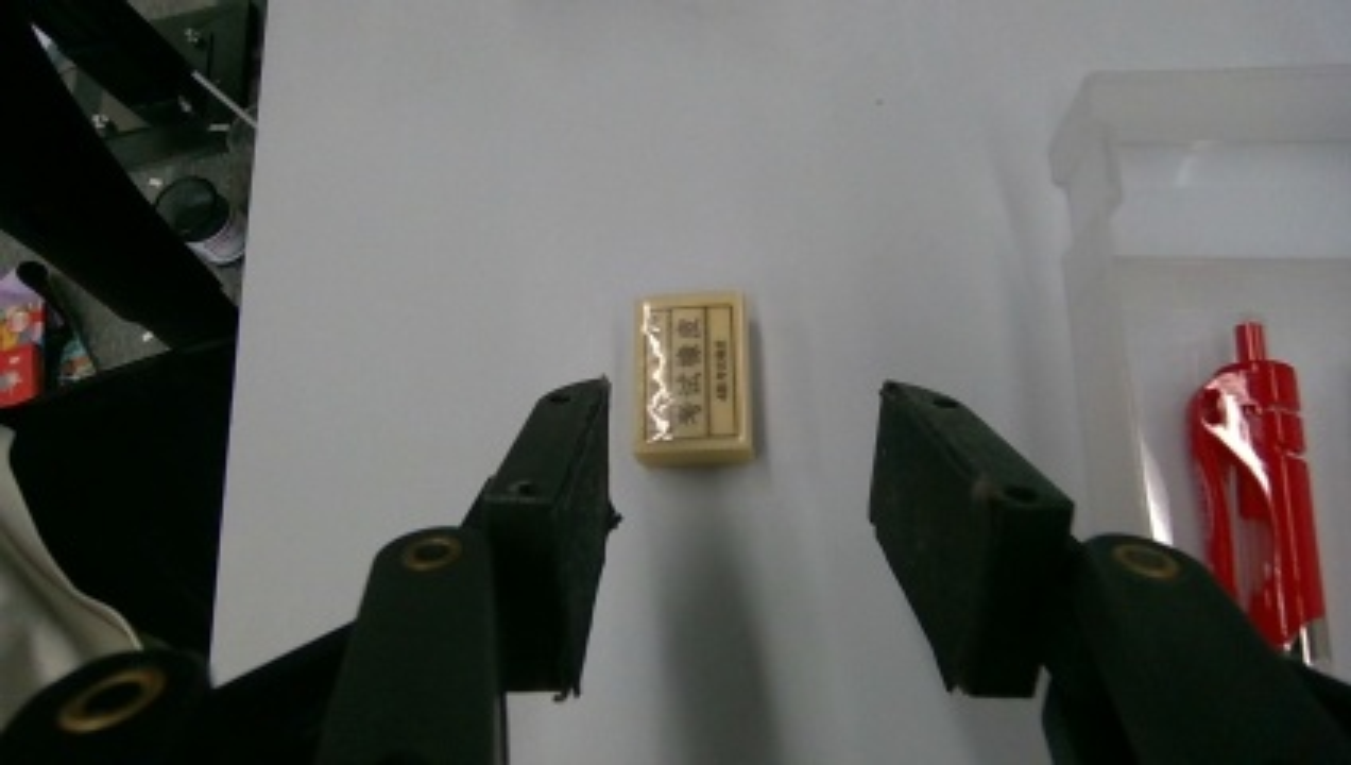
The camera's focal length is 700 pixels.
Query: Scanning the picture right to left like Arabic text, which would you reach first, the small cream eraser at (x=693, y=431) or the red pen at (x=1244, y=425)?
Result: The red pen.
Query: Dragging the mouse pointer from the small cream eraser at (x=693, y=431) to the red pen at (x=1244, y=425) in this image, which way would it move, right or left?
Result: Right.
